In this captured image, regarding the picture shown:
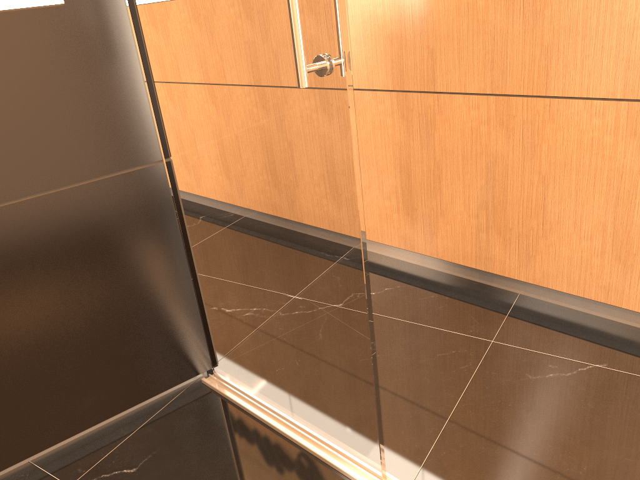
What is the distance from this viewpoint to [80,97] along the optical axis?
5.56 feet

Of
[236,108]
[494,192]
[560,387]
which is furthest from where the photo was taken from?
[494,192]

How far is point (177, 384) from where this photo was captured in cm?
219

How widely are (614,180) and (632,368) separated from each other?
704 millimetres

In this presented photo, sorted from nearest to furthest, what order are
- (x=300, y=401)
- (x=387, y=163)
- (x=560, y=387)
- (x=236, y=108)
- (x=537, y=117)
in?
(x=236, y=108) → (x=300, y=401) → (x=560, y=387) → (x=537, y=117) → (x=387, y=163)

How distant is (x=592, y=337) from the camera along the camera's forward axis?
2252mm

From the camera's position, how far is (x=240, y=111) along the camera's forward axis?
59.3 inches

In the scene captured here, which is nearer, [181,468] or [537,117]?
[181,468]

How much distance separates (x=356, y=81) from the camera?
2.74 meters

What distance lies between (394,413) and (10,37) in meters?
1.70

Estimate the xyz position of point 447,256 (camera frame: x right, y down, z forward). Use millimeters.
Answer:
(636, 82, 2758)

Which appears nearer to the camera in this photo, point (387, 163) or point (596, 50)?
point (596, 50)

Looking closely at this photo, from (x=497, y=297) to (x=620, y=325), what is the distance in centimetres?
52

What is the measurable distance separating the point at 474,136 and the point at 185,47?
4.43 feet

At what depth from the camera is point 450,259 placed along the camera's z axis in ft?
9.02

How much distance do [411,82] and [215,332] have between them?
1407 millimetres

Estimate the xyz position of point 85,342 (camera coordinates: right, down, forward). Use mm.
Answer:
(-810, 353, 1917)

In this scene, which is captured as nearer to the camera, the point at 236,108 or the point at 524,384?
the point at 236,108

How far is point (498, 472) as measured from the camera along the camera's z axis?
171cm

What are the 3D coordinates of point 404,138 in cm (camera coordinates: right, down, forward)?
(41, -49, 267)

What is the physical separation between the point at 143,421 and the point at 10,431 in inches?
17.4

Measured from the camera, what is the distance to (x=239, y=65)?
1.44 m

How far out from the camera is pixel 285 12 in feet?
4.13
